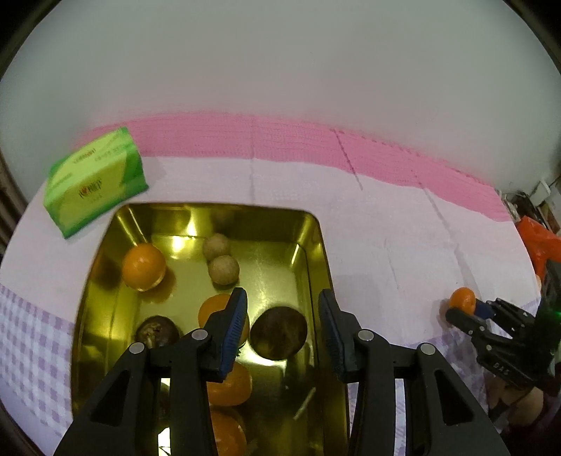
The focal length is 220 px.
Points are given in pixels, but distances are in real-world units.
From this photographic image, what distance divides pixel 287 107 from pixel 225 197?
248 mm

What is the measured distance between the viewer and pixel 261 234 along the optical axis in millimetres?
192

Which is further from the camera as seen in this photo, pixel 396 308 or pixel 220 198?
pixel 220 198

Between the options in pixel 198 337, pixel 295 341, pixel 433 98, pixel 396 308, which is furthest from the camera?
pixel 433 98

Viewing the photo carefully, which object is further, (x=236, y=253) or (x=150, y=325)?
(x=236, y=253)

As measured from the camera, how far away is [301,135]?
348 millimetres

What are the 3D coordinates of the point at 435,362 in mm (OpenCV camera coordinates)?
(55, 44, 52)

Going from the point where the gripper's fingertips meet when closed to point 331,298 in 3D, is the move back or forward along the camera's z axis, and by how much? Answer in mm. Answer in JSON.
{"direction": "back", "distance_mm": 31}

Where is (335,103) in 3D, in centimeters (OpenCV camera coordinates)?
(10.3, -25.6, 34.6)

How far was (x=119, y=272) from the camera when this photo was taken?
0.148 meters

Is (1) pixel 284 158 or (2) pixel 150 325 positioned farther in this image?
(1) pixel 284 158

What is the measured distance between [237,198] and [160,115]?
30.3cm

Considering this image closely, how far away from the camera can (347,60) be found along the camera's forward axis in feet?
0.894

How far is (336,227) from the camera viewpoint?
0.233m

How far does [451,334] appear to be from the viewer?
172 mm

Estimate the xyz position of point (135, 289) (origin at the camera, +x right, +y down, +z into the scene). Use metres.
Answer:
(-0.116, 0.041, 0.140)

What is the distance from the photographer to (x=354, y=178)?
297mm

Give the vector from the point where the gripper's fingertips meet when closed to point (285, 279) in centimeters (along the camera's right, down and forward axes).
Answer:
(0.4, 0.2, 5.6)

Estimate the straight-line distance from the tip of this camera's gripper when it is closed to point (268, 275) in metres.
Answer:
0.056

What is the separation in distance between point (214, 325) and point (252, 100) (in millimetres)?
390

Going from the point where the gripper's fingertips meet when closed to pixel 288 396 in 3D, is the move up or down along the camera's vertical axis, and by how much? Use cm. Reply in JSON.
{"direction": "down", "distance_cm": 8.3}

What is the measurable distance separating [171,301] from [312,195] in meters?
0.193

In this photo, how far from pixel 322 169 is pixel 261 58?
0.749 ft

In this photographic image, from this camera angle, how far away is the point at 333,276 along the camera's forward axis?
0.196m

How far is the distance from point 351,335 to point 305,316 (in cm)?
9.6

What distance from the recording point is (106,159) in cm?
16.2

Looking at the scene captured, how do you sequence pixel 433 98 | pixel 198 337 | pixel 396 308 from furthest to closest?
1. pixel 433 98
2. pixel 396 308
3. pixel 198 337
